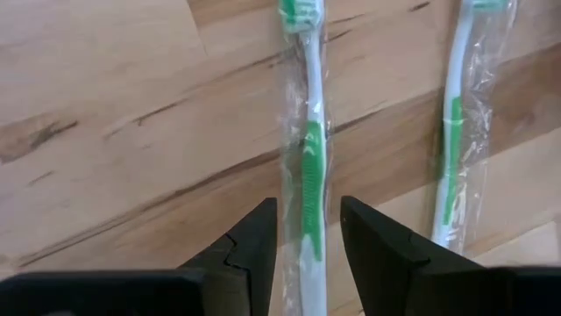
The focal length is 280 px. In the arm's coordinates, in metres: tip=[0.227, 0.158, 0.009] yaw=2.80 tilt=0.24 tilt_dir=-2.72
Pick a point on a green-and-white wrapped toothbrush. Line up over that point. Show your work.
Green-and-white wrapped toothbrush: at (308, 149)
Spot straight below the gripper: (304, 194)
Error right in the picture ≈ 0.002 m
Error up in the picture ≈ 0.020 m
Picture right, in the arm's axes = (cos(yaw), sin(yaw)) = (cos(2.80), sin(2.80)) = (-0.942, 0.335)
Picture up, in the arm's axes = (-sin(yaw), cos(yaw)) = (-0.335, -0.942)
Move = error right · picture right + error up · picture up = 0.002 · (-0.942, 0.335) + 0.020 · (-0.335, -0.942) = (-0.009, -0.018) m
Target = tip + move = (0.227, 0.158) + (-0.009, -0.018) = (0.218, 0.140) m
Distance to move = √((-0.009)² + (-0.018)²) = 0.02012 m
Already lined up (within 0.02 m)? 0.02012 ≥ 0.02, so no
